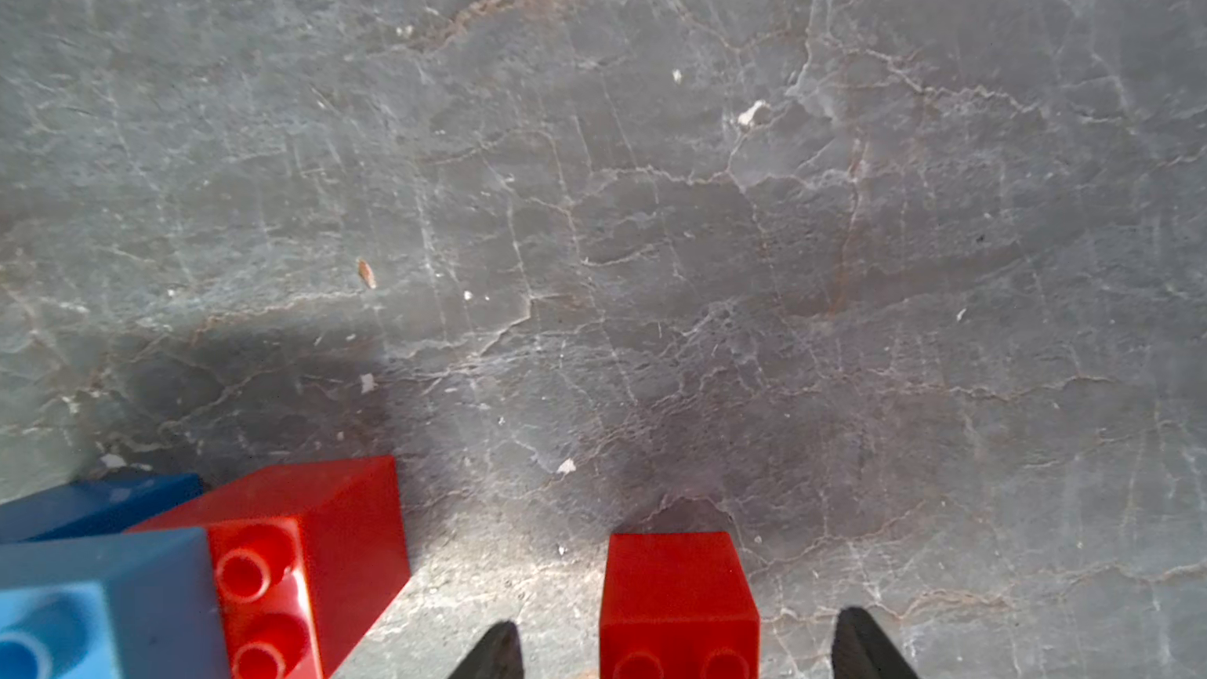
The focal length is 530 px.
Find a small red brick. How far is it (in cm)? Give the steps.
Pixel: (679, 643)
Endpoints: (600, 658), (759, 656)
Span in the image = sqrt((759 - 600)**2 + (658 - 656)**2) = 159 px
Real span ~ 3.0 cm
Distance = focal length * real span / span in the image = 530 * 3.0 / 159 = 10.0 cm
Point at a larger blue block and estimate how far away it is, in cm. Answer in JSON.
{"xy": [56, 666], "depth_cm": 7.4}
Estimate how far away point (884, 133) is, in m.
0.13
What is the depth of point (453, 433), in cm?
13.5
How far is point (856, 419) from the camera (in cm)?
14.1
